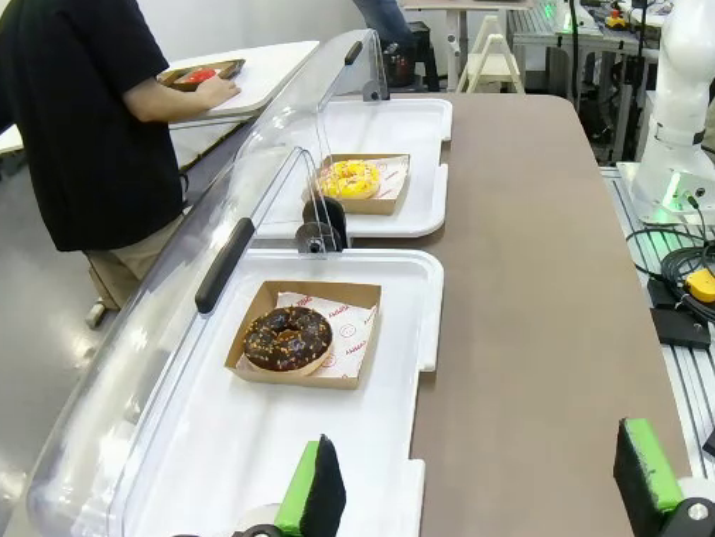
Q: Is the chocolate sprinkled donut at pixel (288, 339) small enough across to fit a 5.7 centimetres opening?
A) Yes B) No
A: B)
